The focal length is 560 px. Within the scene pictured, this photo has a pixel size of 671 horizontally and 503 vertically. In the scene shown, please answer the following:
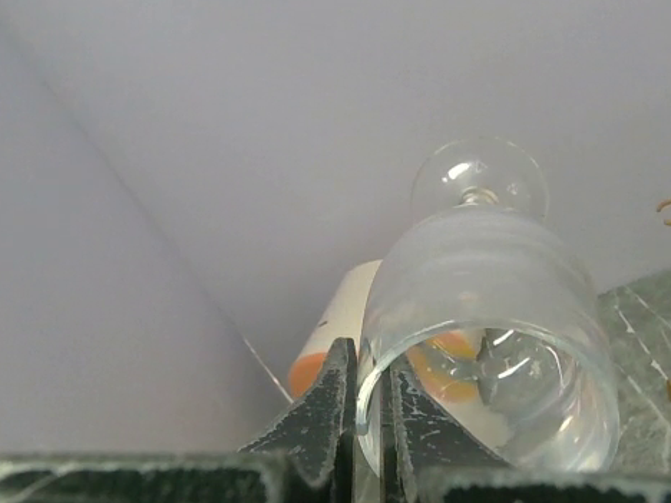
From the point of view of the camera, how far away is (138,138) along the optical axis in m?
0.68

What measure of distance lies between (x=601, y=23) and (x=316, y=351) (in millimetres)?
497

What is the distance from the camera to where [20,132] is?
1.860 feet

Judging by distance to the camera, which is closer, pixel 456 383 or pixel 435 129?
pixel 456 383

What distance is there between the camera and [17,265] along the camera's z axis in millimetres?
492

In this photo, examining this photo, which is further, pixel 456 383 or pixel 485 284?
pixel 456 383

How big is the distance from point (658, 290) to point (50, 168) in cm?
81.5

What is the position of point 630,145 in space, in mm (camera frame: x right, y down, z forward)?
(389, -141, 720)

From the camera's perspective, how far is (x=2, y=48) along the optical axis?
596 mm

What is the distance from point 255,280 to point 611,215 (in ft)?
1.69

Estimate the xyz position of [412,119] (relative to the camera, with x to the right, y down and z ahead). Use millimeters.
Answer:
(94, -159, 686)

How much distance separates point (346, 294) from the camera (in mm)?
711

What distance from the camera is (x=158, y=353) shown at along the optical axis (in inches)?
24.80

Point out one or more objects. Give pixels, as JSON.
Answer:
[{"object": "glass", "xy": [495, 311]}]

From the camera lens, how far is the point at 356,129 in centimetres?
68.9

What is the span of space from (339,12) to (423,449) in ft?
1.98

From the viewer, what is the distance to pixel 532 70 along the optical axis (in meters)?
0.66

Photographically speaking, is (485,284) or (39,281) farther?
(39,281)
